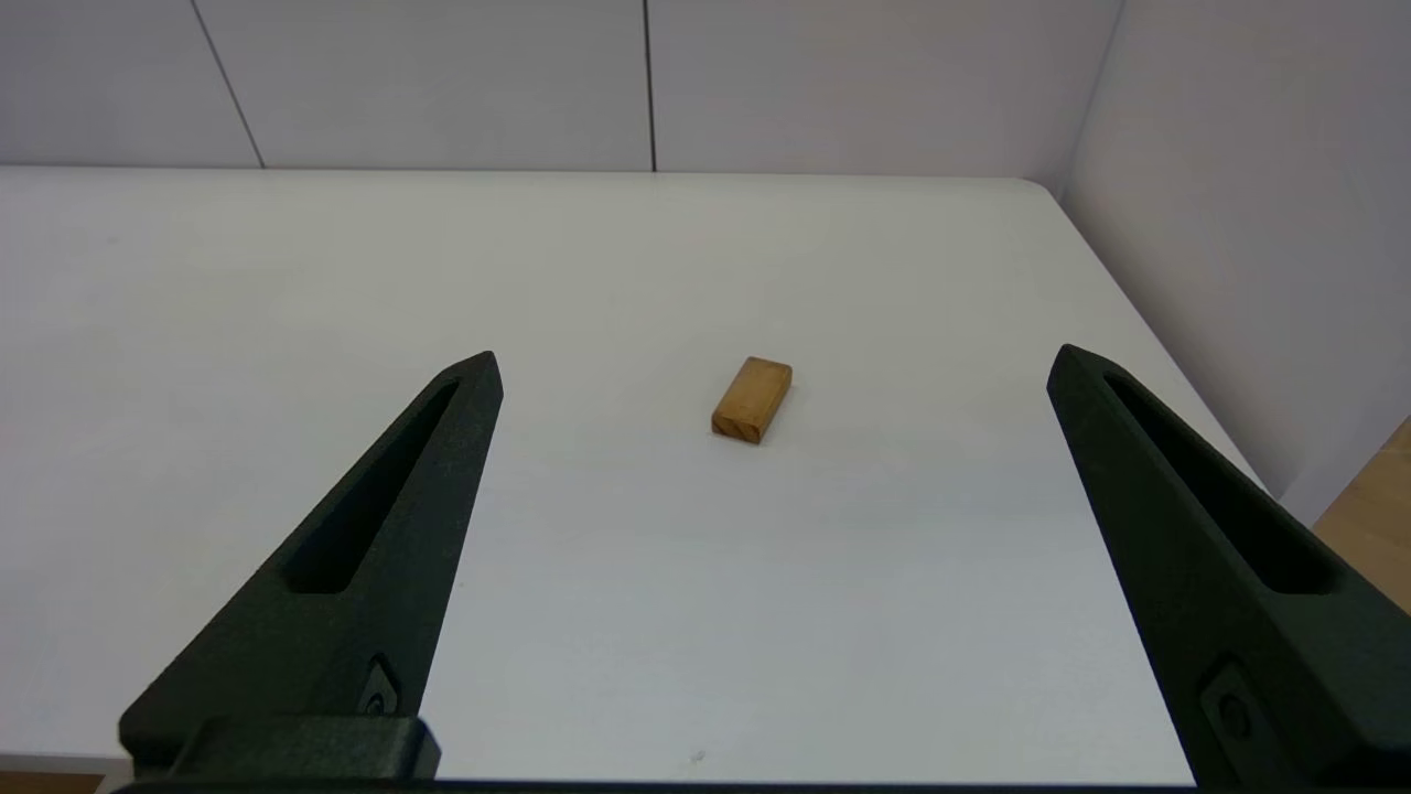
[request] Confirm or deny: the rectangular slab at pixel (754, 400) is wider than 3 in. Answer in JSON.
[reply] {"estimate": false}
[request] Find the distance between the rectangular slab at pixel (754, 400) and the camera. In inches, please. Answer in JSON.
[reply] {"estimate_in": 14.8}
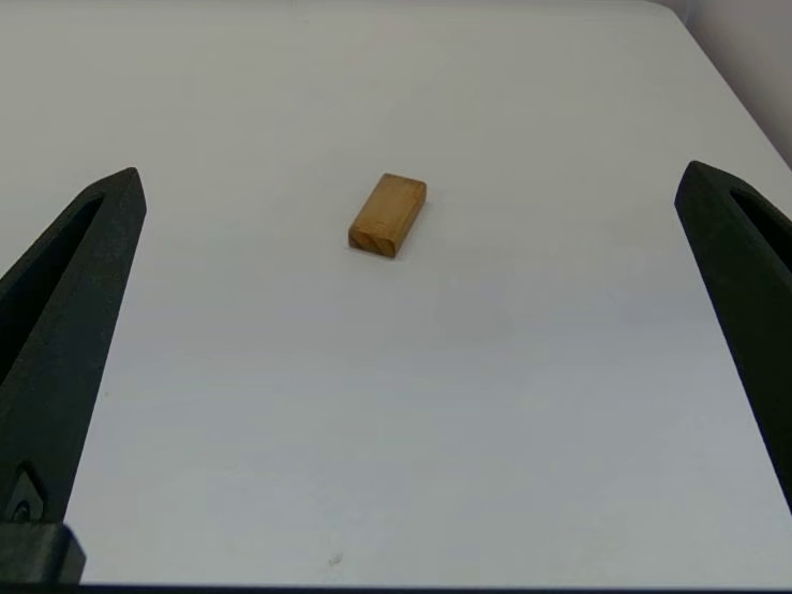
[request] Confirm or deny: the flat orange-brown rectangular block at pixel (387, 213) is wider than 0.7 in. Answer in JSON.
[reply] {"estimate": true}
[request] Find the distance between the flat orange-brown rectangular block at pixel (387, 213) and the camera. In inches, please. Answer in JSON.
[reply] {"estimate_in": 14.9}
